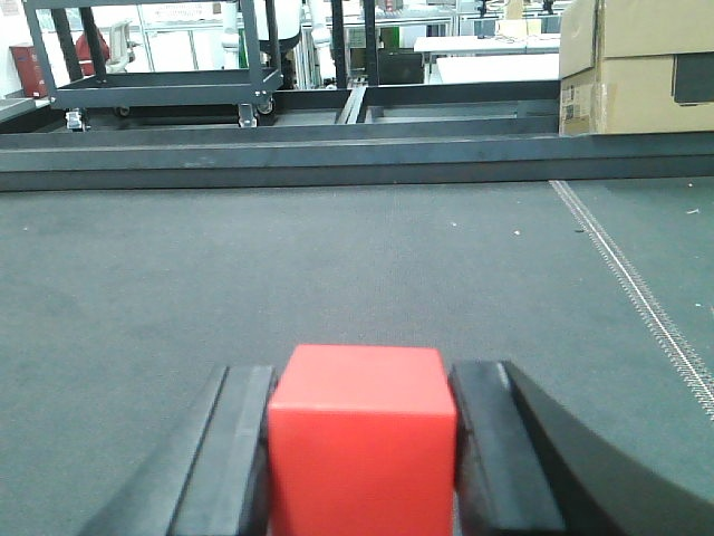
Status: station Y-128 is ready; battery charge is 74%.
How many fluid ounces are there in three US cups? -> Three US cups contain 24 US fluid ounces.
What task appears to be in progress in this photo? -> A gripper appears to be holding a red block above a dark green surface.
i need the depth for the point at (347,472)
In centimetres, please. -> Somewhere near 9.5 cm.
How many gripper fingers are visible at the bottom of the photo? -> Two fingers
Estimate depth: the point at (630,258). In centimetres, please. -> Roughly 73.2 cm from the viewpoint.
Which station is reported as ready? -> Station Y-128
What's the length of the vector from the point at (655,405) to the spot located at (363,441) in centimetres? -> I'd say 50.1 cm.
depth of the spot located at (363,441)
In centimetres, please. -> It's roughly 9.3 cm from the lens.
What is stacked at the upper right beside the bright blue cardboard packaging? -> The cardboard packaging at the upper right is brown rather than bright blue.
